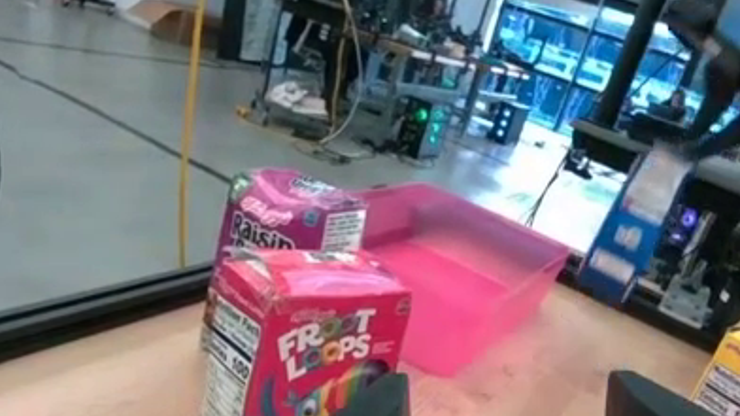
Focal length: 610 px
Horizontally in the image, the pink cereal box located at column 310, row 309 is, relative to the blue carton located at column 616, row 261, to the left.
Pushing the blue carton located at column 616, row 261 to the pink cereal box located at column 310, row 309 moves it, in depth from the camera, closer
